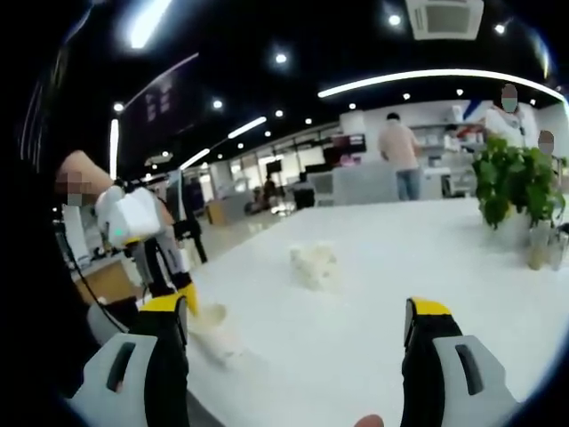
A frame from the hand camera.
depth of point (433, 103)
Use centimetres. 318.9 cm
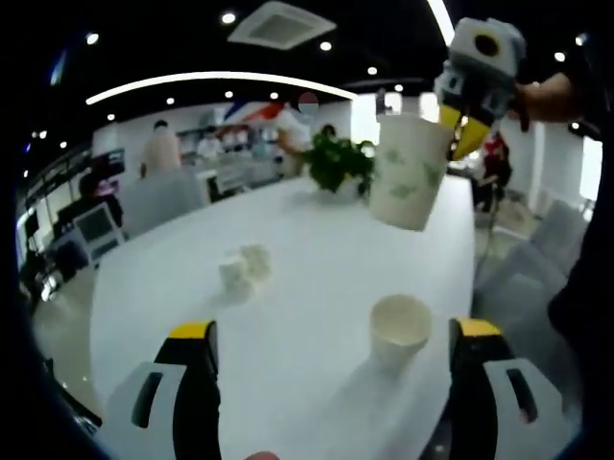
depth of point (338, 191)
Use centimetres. 87.5 cm
